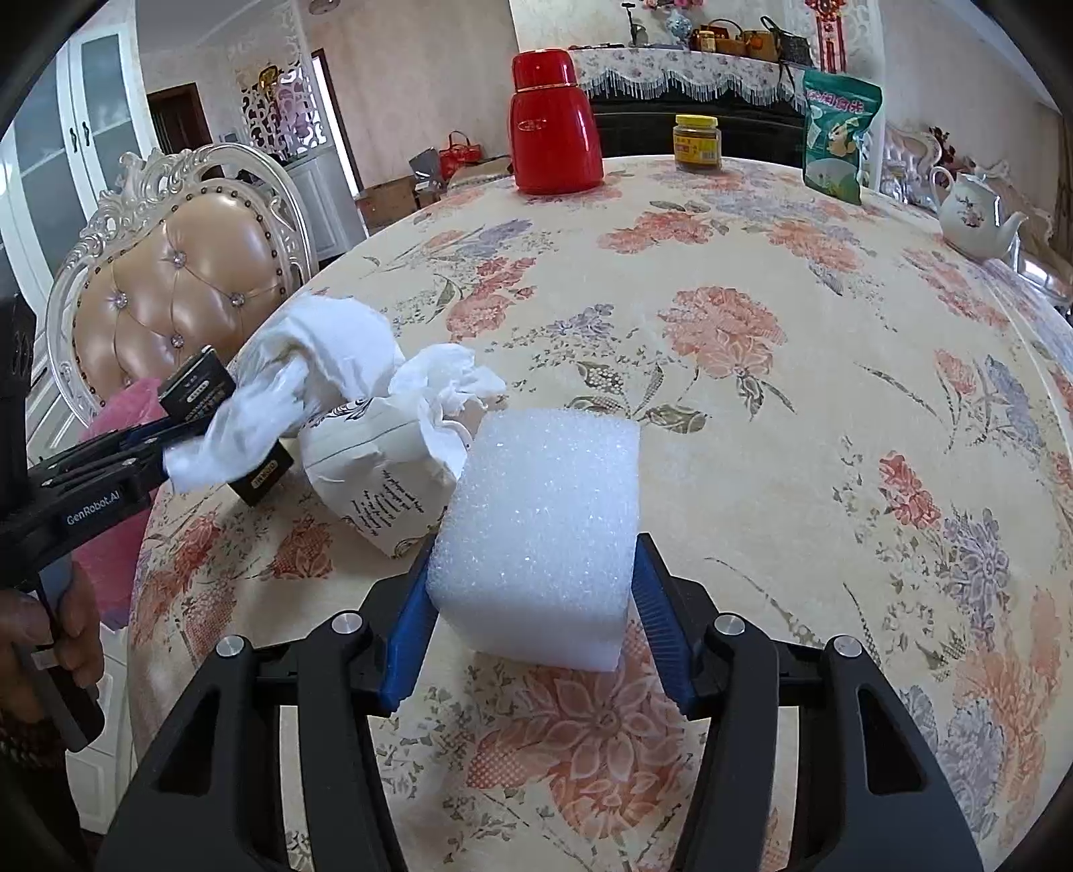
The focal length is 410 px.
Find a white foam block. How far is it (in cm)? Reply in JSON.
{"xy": [530, 564], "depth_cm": 9.8}
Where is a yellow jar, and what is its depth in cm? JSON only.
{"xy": [698, 137], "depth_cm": 52.4}
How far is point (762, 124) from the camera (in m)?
1.50
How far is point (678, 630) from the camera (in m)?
0.07
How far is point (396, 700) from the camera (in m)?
0.06
